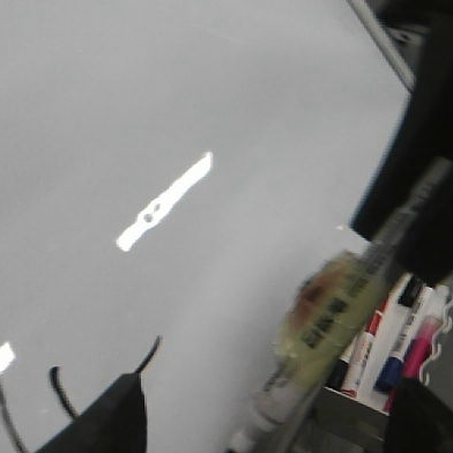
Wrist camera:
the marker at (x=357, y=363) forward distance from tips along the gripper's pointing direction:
0.358 metres
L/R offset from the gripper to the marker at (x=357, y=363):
0.088 metres right
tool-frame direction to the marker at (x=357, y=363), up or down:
down
